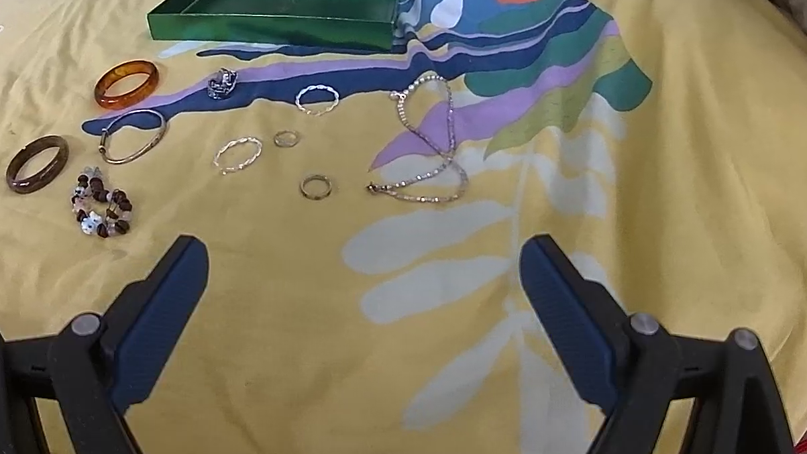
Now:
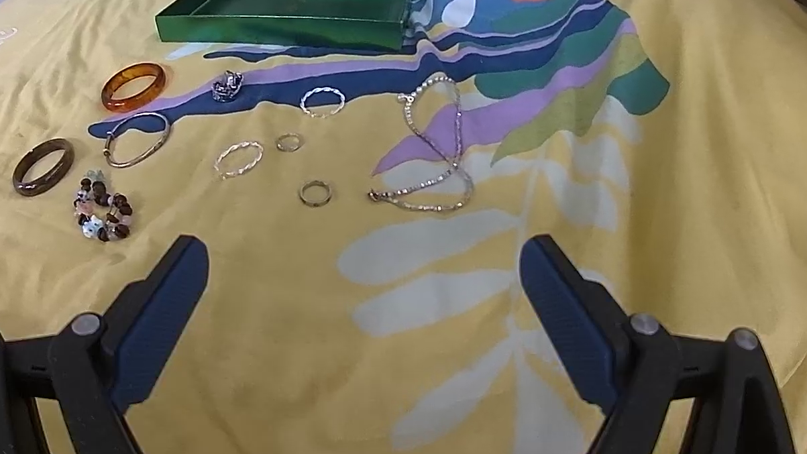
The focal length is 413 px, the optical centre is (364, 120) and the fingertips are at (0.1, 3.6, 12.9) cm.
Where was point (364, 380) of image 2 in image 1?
[375, 365]
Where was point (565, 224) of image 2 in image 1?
[556, 214]
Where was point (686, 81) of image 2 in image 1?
[668, 80]
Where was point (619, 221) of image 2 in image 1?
[607, 210]
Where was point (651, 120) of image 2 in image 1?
[635, 116]
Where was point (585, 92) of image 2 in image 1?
[572, 91]
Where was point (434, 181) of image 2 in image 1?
[429, 174]
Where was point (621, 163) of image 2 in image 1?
[607, 157]
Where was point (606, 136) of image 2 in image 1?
[592, 131]
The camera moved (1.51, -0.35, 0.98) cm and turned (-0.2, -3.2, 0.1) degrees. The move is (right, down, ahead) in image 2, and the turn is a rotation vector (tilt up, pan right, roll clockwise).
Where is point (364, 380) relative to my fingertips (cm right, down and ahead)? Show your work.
In image 1: (375, 365)
Lens distortion: large, but it has little effect on this depth
Without the rotation = (375, 365) rotated by (0.2, 3.2, -0.1) degrees = (399, 364)
Parallax in x = 399 − 364 = 35 px
Pixels from centre = 399 − 364 = 35 px
Depth = (focal length × move right − pixels from centre × move ahead) / parallax = (413 × 1.51 − 35 × 0.98) / 35 = (623.63 − 34.3) / 35 = 589.33 / 35 = 16.8 cm
Right of the camera ≈ 0.0 cm
Down from the camera ≈ 12.4 cm
Offset = (right, down, depth) − fingertips = (0.0, 12.4, 16.8) − (0.1, 3.6, 12.9) = (-0.1, 8.8, 3.9) cm
Between the fingers? no
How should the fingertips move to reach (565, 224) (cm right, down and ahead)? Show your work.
In image 1: (556, 214)
Lens distortion: too large to triangulate
Estimated depth ≈ 22.1 cm
Right of the camera ≈ 12.1 cm
Down from the camera ≈ 6.3 cm
Offset = (right, down, depth) − fingertips = (12.1, 6.3, 22.1) − (0.1, 3.6, 12.9) = (12.0, 2.7, 9.2) cm
Between the fingers? no
